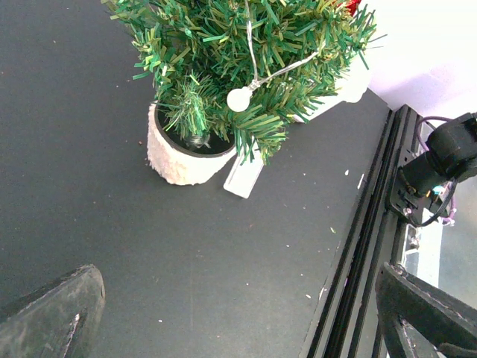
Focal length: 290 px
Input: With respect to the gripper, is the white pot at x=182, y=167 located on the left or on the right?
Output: The white pot at x=182, y=167? left.
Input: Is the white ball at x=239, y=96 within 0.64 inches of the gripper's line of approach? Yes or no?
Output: No.
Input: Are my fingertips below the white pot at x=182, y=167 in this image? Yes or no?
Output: Yes.
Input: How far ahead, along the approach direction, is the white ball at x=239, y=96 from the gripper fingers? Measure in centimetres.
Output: About 13.2 centimetres along the axis.
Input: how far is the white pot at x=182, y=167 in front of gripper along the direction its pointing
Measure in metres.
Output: Something like 0.214 metres.
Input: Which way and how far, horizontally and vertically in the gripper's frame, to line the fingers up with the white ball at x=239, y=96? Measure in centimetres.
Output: You'd move 0.2 centimetres left and 3.7 centimetres up.
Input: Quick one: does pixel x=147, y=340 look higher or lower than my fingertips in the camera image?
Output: In the camera image, pixel x=147, y=340 appears lower than the fingertips.
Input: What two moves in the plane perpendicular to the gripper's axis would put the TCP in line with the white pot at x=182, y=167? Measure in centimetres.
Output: It's 6.3 centimetres left and 5.0 centimetres down in the gripper's frame.
